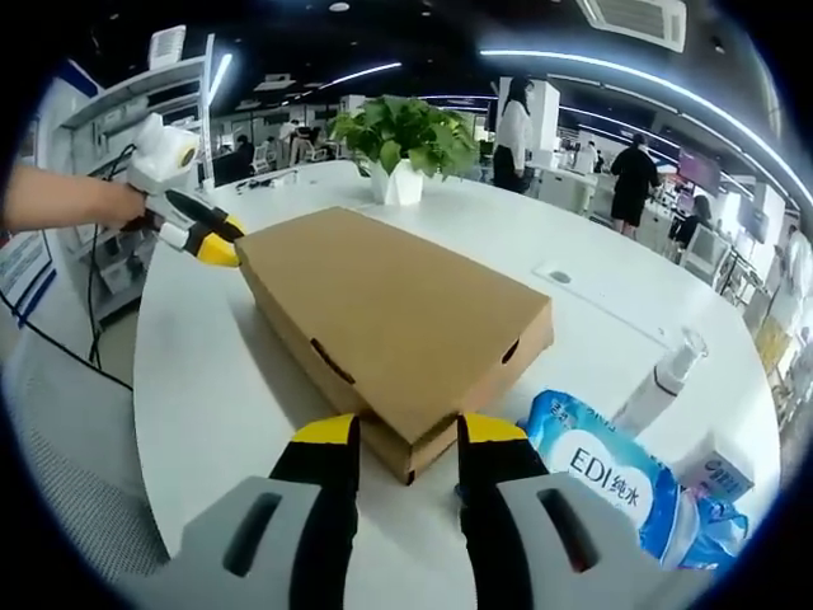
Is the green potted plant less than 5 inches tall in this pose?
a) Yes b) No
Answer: b
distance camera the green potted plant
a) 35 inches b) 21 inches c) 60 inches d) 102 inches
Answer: b
